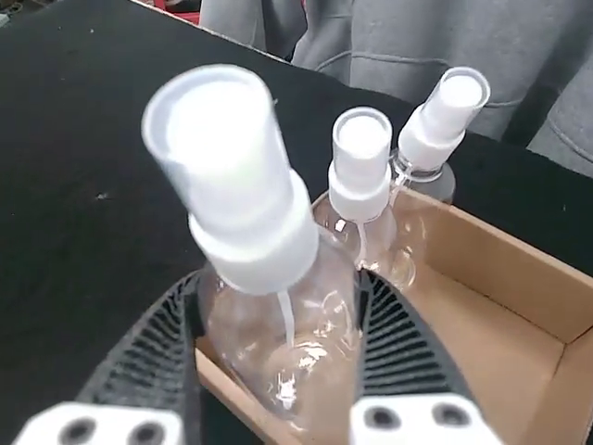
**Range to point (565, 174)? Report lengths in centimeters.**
approximately 31.2 centimeters

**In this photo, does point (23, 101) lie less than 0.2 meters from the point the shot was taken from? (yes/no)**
no

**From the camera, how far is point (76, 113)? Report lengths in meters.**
approximately 0.369 meters

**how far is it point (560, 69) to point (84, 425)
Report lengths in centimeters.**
approximately 59.1 centimeters

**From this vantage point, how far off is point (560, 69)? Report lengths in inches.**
approximately 19.6 inches

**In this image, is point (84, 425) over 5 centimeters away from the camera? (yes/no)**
yes

